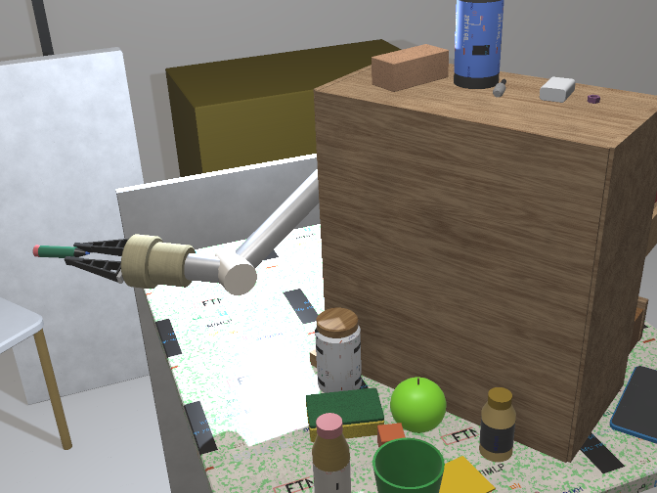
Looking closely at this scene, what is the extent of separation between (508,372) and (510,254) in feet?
0.56

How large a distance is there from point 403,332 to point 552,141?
0.37m

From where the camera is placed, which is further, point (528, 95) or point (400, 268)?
point (400, 268)

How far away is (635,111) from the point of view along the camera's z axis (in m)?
0.92

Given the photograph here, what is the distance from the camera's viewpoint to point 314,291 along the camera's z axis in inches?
56.00

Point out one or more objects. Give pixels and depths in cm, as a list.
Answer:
- bottle [330, 456]: 90.6 cm
- phone [649, 405]: 110.3 cm

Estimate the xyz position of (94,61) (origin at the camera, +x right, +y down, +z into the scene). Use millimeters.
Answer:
(-646, -511, 2190)

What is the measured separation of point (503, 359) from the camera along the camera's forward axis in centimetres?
101.8

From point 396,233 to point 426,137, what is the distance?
0.488ft

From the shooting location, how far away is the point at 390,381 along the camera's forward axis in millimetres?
1168

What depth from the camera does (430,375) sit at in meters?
1.11

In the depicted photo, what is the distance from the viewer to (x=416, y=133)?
960mm

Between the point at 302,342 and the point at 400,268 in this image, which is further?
the point at 302,342

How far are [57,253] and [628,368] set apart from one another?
2.908 feet

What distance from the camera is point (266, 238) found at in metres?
1.19

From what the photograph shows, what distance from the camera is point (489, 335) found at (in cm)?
101.7

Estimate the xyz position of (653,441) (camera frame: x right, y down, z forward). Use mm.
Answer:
(430, 258, 1047)

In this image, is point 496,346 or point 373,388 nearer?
point 496,346
